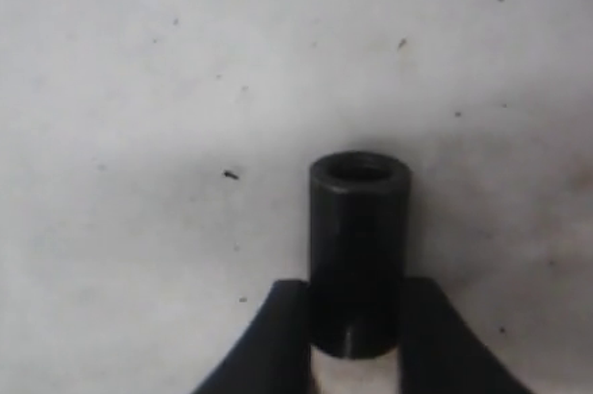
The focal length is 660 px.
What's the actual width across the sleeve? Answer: approx. 0.7 in
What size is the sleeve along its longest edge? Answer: approx. 1.4 in
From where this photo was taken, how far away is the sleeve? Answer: approx. 4.2 in
